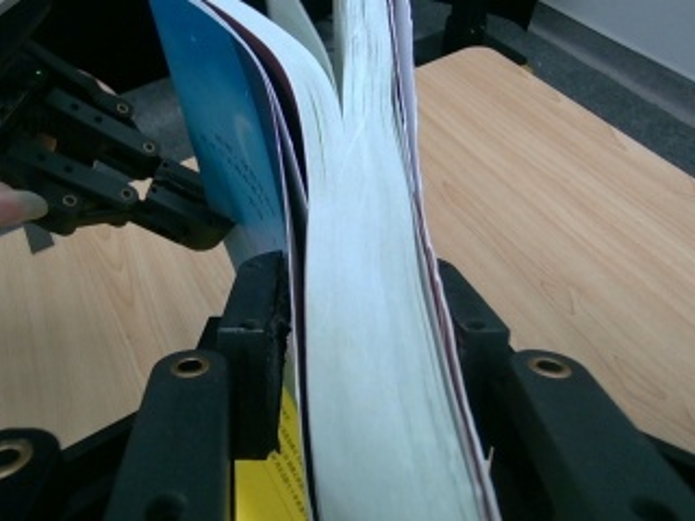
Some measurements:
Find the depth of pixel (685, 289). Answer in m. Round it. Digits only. 0.37
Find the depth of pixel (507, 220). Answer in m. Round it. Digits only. 0.41
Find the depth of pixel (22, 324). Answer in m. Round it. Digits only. 0.35
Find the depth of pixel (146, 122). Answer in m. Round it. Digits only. 1.41
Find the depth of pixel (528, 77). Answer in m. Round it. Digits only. 0.53
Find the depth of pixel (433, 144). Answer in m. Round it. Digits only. 0.47
